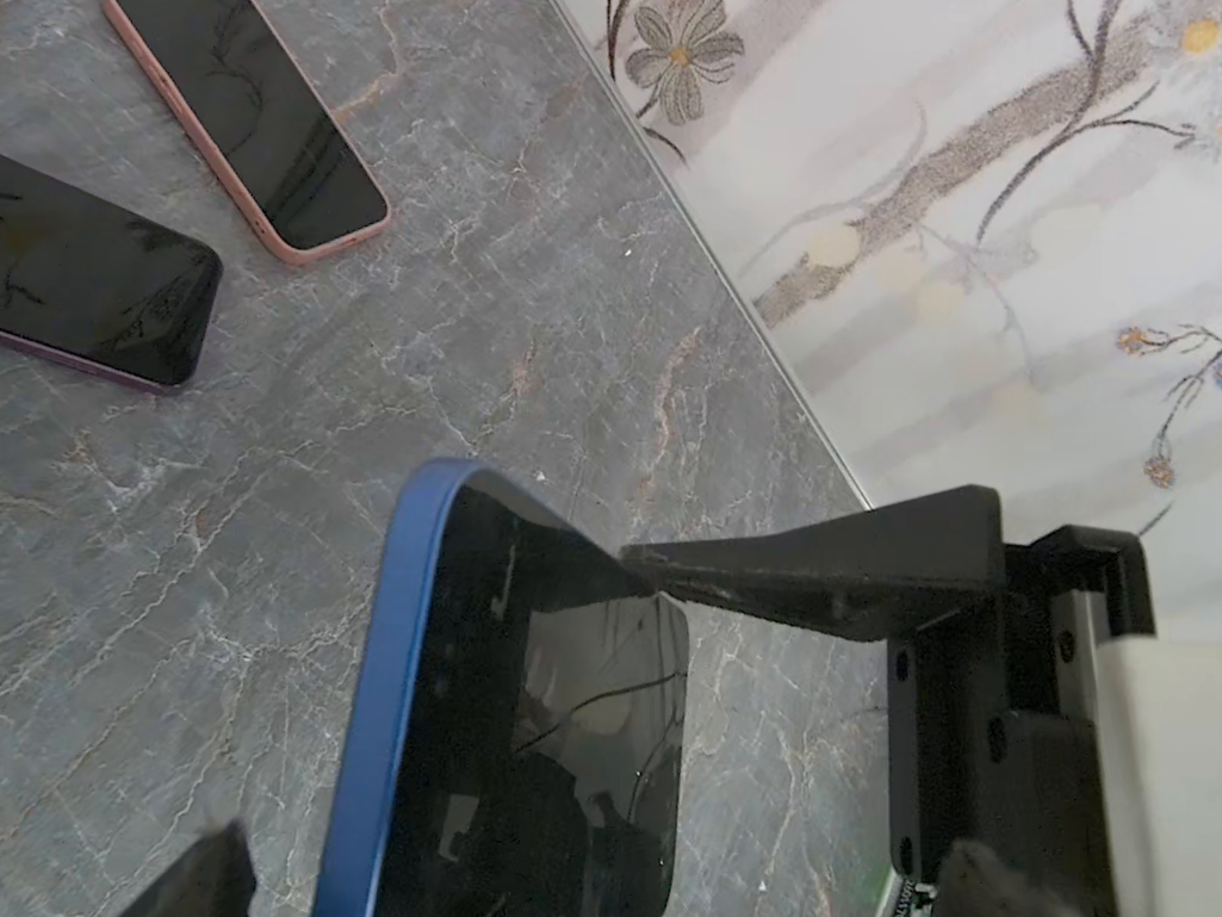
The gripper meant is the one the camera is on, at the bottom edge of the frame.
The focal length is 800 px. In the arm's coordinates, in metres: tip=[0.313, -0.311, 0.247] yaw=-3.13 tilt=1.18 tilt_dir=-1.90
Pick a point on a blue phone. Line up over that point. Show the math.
Blue phone: pixel (488, 798)
Spot straight below the gripper: (499, 891)
Error right in the image ≈ -0.006 m
Error up in the image ≈ 0.009 m
Image right, in the arm's axes = (cos(yaw), sin(yaw)) = (cos(-3.13), sin(-3.13)) = (-1.000, -0.012)
Image up, in the arm's axes = (-sin(yaw), cos(yaw)) = (0.012, -1.000)
Move = error right · image right + error up · image up = -0.006 · (-1.000, -0.012) + 0.009 · (0.012, -1.000) = (0.006, -0.009) m
New position = tip + move = (0.313, -0.311) + (0.006, -0.009) = (0.319, -0.320) m
Length of the move = √(0.006² + (-0.009)²) = 0.011 m
Lined up already (within 0.02 m)? 0.011 < 0.02, so yes
